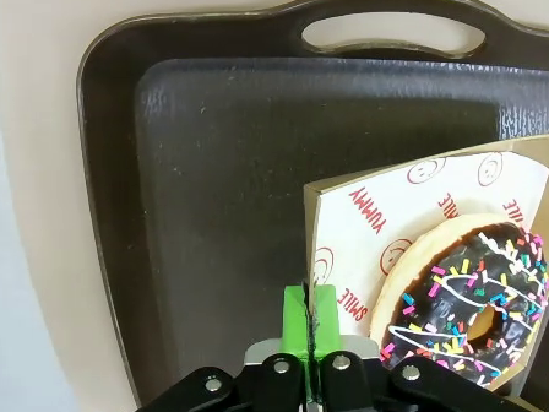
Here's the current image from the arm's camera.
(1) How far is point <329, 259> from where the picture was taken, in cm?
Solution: 15.1cm
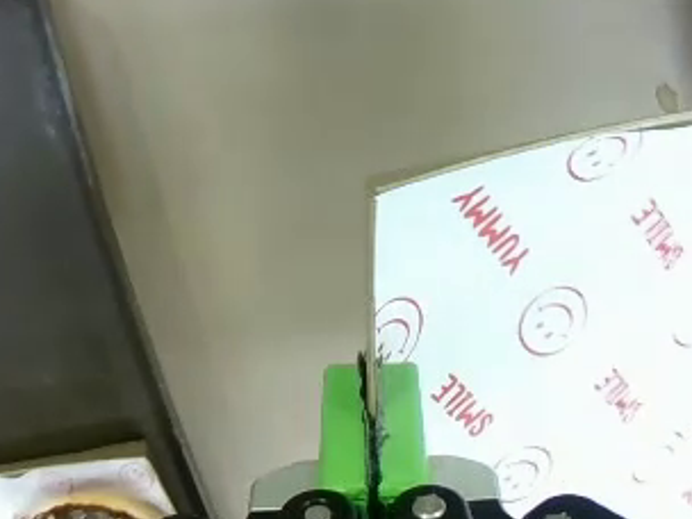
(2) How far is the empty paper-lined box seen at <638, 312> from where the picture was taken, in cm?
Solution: 15.5cm
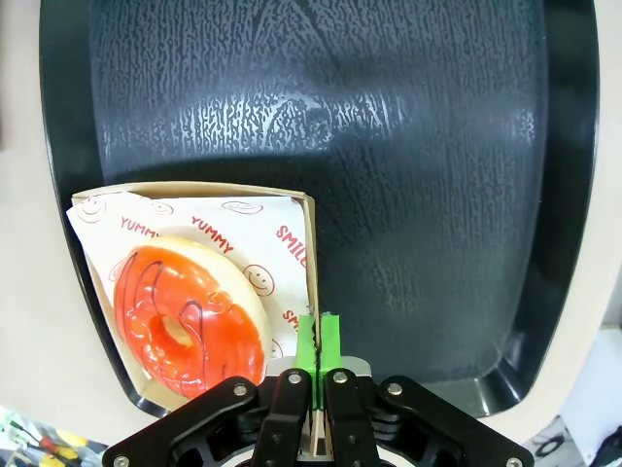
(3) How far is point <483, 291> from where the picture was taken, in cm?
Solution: 19.7cm
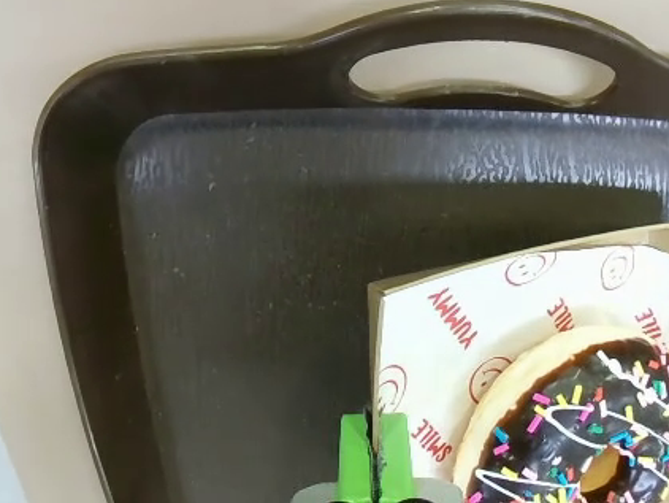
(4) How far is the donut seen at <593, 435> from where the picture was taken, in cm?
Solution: 15.9cm
